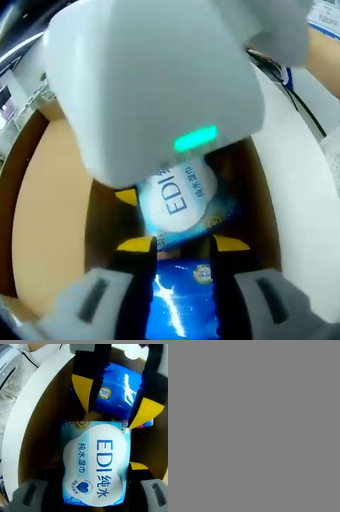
Which object has the greater depth, pixel (25, 442) or the shiny blue pouch at (123, 386)?

the shiny blue pouch at (123, 386)

quick q: pixel (102, 471) under 20 cm from the cam?

yes

Next, the distance between pixel (30, 398) and pixel (91, 435). Measure in cm.

19.8 cm

Which lies at the greater depth: pixel (30, 398) or pixel (33, 415)?

pixel (30, 398)

Estimate the true distance between pixel (60, 372) and the shiny blue pouch at (123, 386). Measure in cm.

8.9 cm

How far off is pixel (122, 462) from whoever took this picture? Measure in cm.

7.1 cm

Where along the depth axis is pixel (60, 372), counting from the camera? Measure in cm.

7.7 cm

